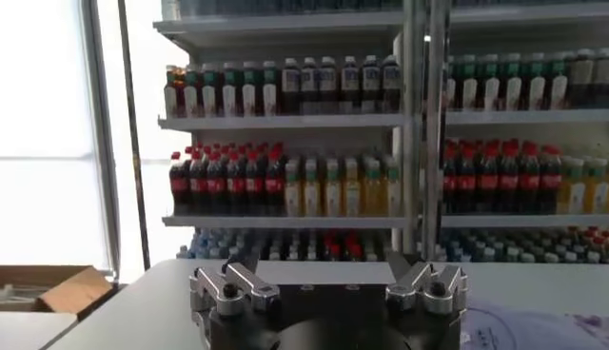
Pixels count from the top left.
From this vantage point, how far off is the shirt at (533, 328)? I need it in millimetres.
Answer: 410 millimetres
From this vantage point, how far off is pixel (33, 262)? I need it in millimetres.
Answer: 2025 millimetres
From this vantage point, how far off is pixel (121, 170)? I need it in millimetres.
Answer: 1866 millimetres
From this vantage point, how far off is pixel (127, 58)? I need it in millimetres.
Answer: 986 millimetres
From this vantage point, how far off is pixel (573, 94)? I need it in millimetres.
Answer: 1065 millimetres
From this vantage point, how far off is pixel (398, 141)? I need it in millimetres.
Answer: 1391 millimetres
